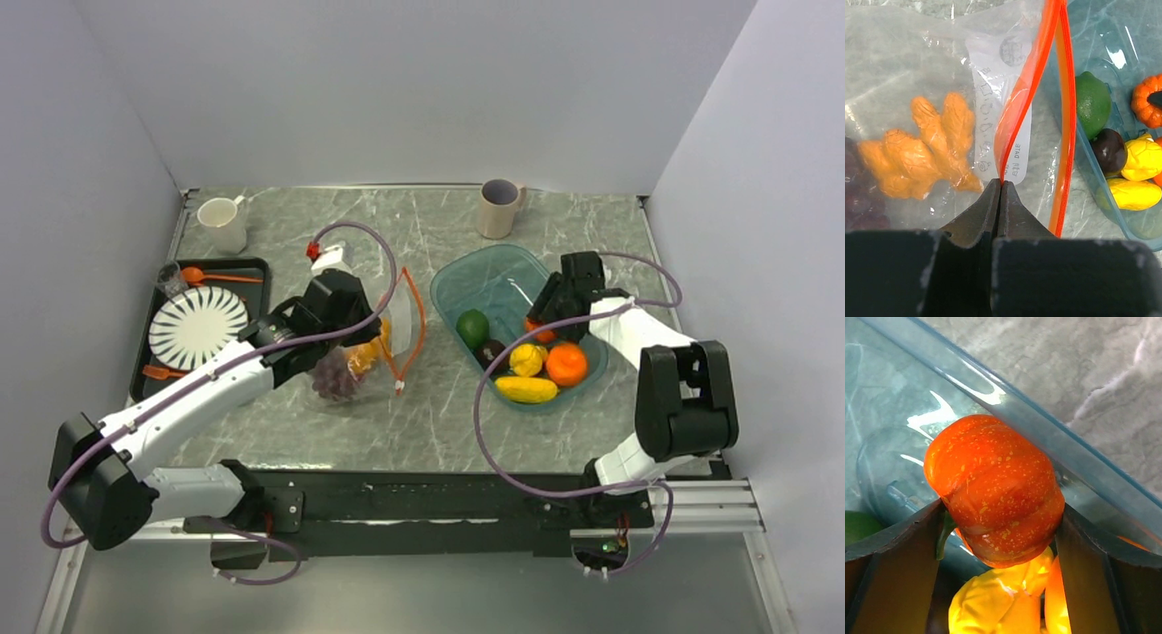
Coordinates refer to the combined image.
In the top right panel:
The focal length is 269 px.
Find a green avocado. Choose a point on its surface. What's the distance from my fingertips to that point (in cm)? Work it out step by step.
Where the fingertips would meet: pixel (1003, 186), depth: about 14.9 cm
Green avocado: pixel (1092, 102), depth: about 32.3 cm
Forward = object depth - fingertip depth = 32.3 - 14.9 = 17.4 cm
Right of the fingertips: about 10.1 cm
Down from the fingertips: about -8.1 cm
Distance = sqrt(forward^2 + right^2 + down^2) = sqrt(17.4^2 + 10.1^2 + (-8.1)^2) = 21.7 cm
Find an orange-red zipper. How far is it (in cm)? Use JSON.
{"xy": [1029, 91], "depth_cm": 14.7}
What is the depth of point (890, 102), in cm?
28.2
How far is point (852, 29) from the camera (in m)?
0.265
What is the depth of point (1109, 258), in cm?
3.2
